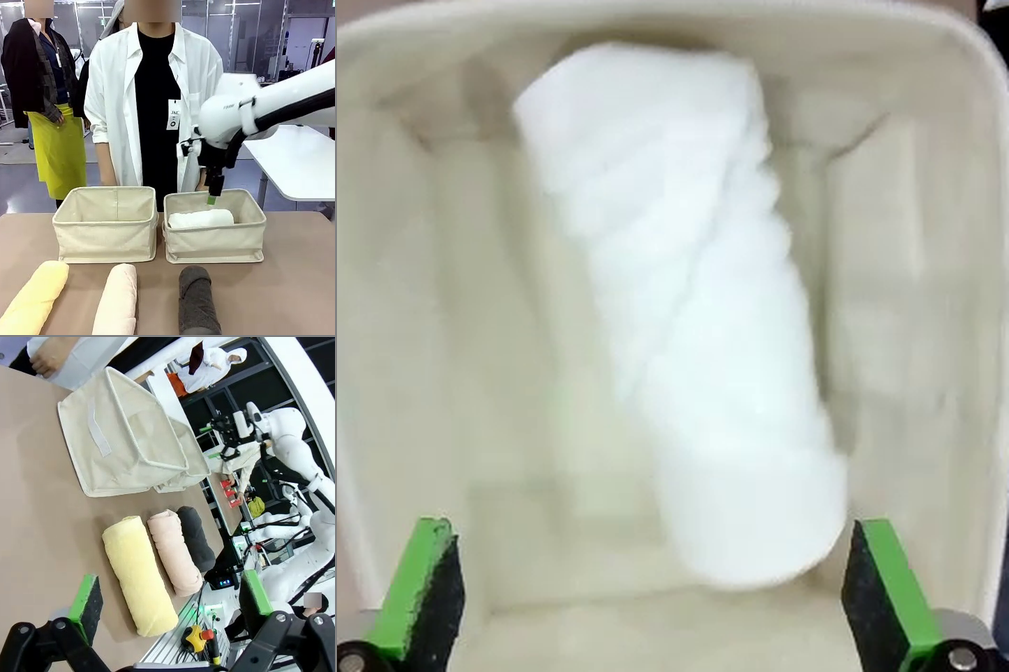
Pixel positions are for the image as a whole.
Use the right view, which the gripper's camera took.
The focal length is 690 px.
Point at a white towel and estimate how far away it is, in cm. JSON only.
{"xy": [694, 309], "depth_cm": 22.7}
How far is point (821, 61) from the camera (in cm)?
23.0
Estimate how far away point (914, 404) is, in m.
0.287
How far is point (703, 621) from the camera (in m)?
0.327
